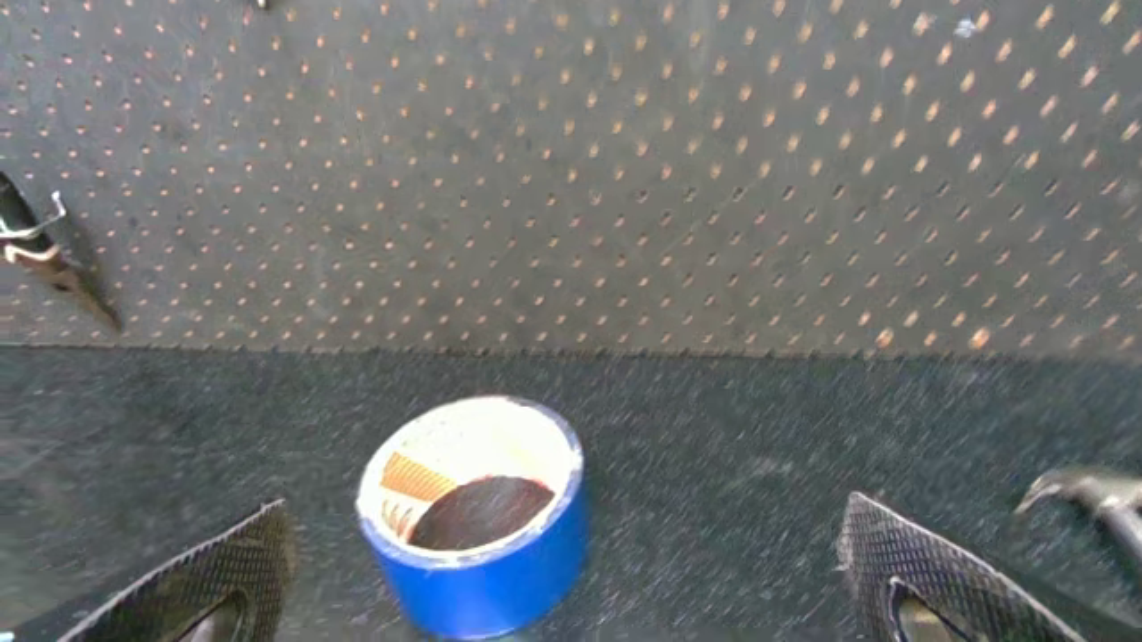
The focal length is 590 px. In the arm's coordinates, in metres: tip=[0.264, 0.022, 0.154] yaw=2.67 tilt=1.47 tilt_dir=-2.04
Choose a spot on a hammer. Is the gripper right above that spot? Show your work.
Hammer: at (1091, 496)
Going straight down, the gripper lands: below the image
Gap right in the image ≈ 0.215 m
Gap up in the image ≈ 0.106 m
Image right, in the arm's axes = (cos(yaw), sin(yaw)) = (cos(2.67), sin(2.67)) = (-0.891, 0.454)
Image up, in the arm's axes = (-sin(yaw), cos(yaw)) = (-0.454, -0.891)
Move = gap right × image right + gap up × image up = 0.215 × (-0.891, 0.454) + 0.106 × (-0.454, -0.891) = (-0.240, 0.003) m
New position = tip + move = (0.264, 0.022) + (-0.240, 0.003) = (0.024, 0.025) m
Length of the move = √((-0.240)² + 0.003²) = 0.240 m
Lined up (within 0.02 m)? 0.240 ≥ 0.02, so no
